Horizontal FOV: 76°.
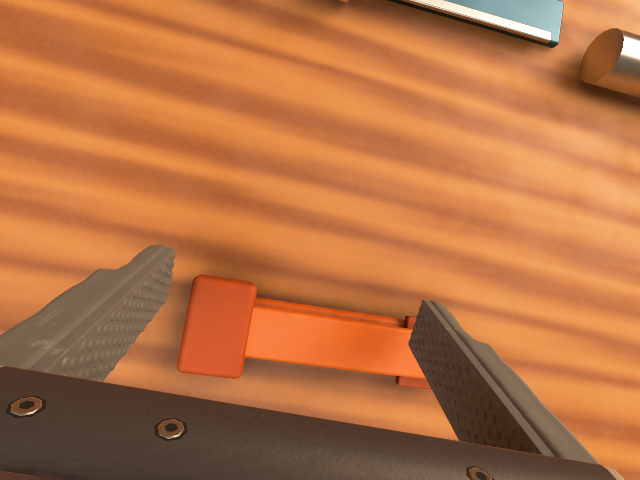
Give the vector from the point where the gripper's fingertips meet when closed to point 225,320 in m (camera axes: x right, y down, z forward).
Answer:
(-0.034, 0.011, 0.006)

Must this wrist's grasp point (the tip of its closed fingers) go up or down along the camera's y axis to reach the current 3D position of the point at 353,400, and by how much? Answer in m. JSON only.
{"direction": "down", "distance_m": 0.060}

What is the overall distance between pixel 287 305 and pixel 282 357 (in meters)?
0.026

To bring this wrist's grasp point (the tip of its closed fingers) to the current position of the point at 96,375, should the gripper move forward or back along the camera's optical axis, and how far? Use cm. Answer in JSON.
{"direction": "back", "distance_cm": 7.1}

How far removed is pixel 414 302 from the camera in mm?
227

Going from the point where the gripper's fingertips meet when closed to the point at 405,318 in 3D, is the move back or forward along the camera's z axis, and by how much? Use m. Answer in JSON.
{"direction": "forward", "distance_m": 0.032}

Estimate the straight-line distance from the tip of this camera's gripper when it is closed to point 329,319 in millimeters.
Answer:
25

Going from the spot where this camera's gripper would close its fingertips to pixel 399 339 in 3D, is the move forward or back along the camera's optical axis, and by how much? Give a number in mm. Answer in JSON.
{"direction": "forward", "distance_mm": 22}

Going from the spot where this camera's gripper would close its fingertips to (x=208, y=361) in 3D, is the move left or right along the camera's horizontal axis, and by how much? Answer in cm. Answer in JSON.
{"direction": "left", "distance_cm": 4.1}

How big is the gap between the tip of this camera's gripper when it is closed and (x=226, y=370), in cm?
4.7

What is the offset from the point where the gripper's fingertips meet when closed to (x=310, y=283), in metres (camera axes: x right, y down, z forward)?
(0.005, -0.003, 0.034)

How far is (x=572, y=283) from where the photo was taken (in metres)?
0.246

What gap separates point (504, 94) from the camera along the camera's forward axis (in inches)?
9.51

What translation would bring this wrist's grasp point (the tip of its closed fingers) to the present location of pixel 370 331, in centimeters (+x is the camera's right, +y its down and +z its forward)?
(3.5, 1.9, 2.0)

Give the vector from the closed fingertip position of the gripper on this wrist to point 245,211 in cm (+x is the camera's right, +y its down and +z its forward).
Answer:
(-2.8, -4.1, 2.9)

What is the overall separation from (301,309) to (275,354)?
2.6 cm

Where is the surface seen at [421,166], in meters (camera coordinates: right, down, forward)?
(0.057, -0.041, 0.231)

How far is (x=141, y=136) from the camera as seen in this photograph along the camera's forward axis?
0.204 meters

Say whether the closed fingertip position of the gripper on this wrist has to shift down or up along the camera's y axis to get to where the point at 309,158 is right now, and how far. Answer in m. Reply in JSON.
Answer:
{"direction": "up", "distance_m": 0.070}

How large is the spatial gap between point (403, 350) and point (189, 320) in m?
0.105
